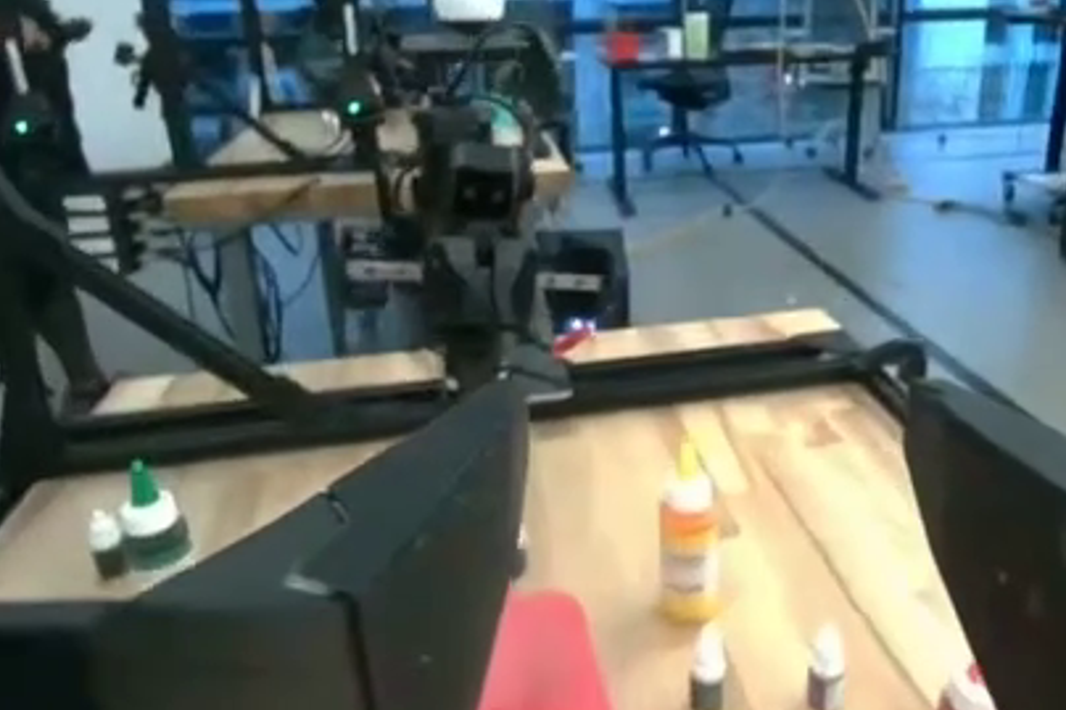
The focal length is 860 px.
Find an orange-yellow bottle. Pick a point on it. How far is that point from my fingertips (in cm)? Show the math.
Where the fingertips would meet: at (740, 430), depth ~ 10.9 cm
Orange-yellow bottle: at (687, 508), depth ~ 50.6 cm
Ahead = object depth - fingertip depth = 50.6 - 10.9 = 39.7 cm
Right of the fingertips ~ 0.7 cm
Down from the fingertips ~ 11.4 cm
Total distance = sqrt(ahead**2 + right**2 + down**2) = sqrt(39.7**2 + 0.7**2 + 11.4**2) = 41.3 cm
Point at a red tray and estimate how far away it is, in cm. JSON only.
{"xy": [544, 708], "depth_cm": 47.0}
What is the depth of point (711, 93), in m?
4.293
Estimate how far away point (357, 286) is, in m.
0.570
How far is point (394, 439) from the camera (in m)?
0.751
